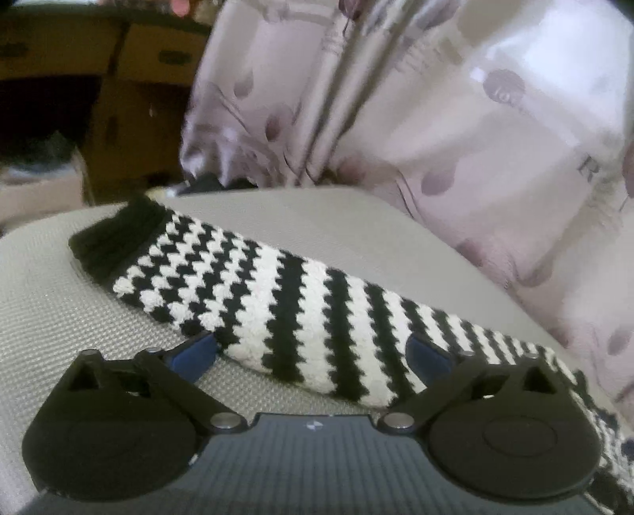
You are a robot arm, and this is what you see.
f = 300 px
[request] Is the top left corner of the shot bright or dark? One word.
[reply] Dark
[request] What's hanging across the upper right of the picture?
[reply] It's a pale curtain with a purplish print and some lettering.
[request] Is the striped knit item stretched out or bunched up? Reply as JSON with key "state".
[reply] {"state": "stretched out"}
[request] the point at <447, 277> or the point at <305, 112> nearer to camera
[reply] The point at <447, 277>.
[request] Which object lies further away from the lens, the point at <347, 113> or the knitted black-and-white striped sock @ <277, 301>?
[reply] The point at <347, 113>.
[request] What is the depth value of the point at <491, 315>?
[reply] 13.7 inches.
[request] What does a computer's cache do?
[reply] It keeps recently or often used data in fast storage so it can be fetched more quickly.
